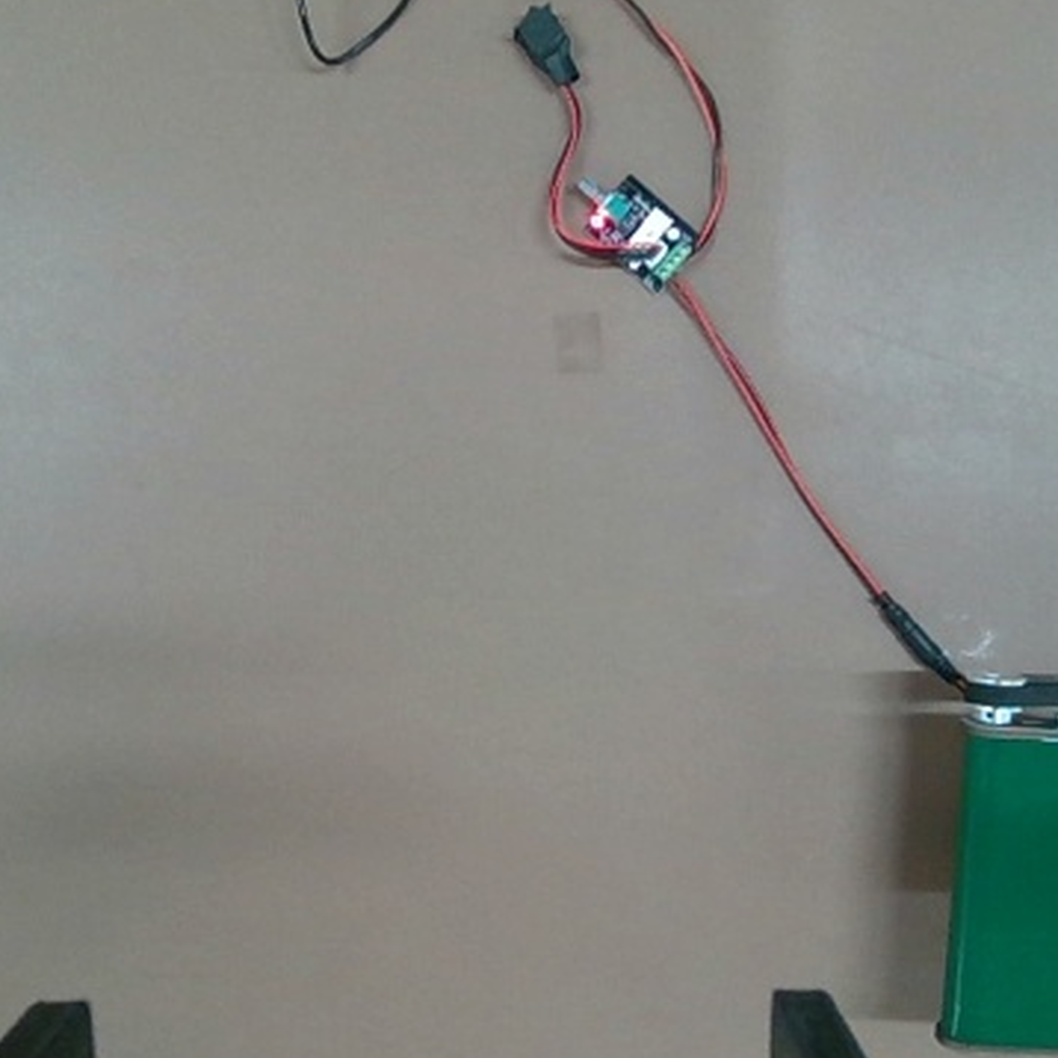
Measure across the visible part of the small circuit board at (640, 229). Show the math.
Actual span ≈ 5.9 cm
Opposite edges: (594, 183), (677, 267)
Span in the image = √((677 − 594)² + (267 − 183)²) = 118 px
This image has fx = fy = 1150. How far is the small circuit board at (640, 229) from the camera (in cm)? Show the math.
Distance from the camera = focal length × actual span / span in the image = 1150 × 5.9 / 118 = 57.5 cm
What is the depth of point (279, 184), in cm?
57.0
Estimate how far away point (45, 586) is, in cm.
59.4
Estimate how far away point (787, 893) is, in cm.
60.6
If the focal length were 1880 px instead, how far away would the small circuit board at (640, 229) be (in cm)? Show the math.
Distance from the camera = focal length × actual span / span in the image = 1880 × 5.9 / 118 = 94.0 cm
